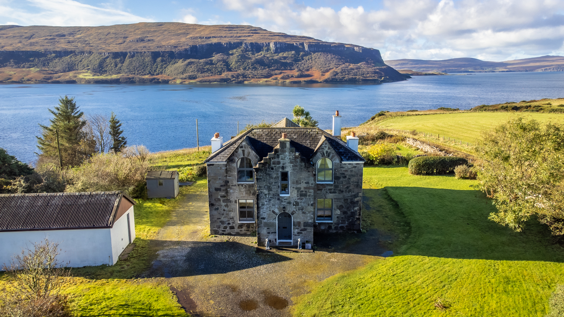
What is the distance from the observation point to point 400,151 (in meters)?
44.9

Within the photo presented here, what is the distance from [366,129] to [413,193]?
38.2 metres

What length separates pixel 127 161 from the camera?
3034cm

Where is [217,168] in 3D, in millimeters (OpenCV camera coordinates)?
(-4181, 627, 20625)

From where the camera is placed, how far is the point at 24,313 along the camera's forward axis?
11.2m

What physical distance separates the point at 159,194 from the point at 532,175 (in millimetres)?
27690

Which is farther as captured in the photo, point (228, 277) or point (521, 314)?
point (228, 277)

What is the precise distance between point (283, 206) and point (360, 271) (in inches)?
220

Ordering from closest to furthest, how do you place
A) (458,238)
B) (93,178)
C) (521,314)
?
(521,314) < (458,238) < (93,178)

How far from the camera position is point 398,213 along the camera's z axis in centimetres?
2531

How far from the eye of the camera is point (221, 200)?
69.6 feet

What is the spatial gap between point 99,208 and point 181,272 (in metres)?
5.94

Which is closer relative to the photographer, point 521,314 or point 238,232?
point 521,314

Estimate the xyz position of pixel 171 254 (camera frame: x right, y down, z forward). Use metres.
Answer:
(-6.68, 5.84, 19.34)

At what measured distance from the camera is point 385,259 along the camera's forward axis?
18625mm

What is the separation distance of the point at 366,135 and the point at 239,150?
37922 millimetres

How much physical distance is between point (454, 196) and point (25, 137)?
3306 inches

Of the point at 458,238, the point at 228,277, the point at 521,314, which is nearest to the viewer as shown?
the point at 521,314

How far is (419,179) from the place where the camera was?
32.9m

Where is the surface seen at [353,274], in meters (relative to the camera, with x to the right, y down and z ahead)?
(3.85, 6.26, 17.14)

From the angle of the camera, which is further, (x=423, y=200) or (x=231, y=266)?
(x=423, y=200)

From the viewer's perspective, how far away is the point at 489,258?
58.1 feet

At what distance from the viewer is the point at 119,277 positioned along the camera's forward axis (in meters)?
16.8
